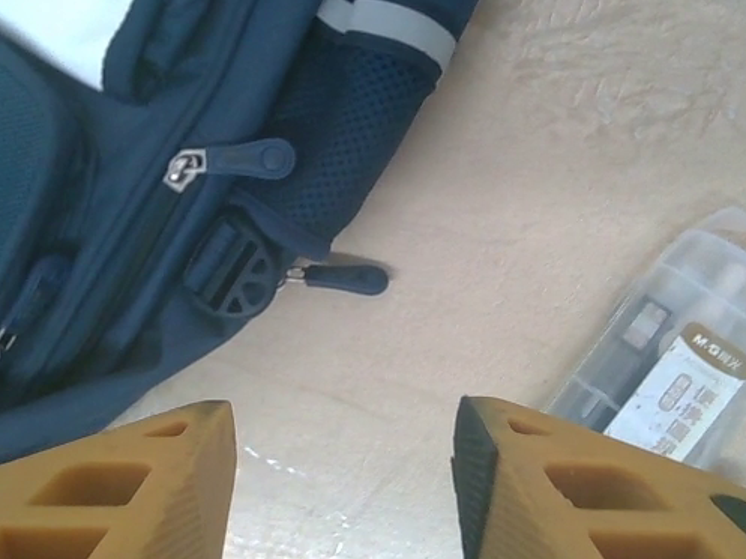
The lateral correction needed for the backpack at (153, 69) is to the left.
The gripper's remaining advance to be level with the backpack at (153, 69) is 0.112 metres.
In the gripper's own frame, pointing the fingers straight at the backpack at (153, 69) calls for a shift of 0.062 metres left and 0.034 metres up.
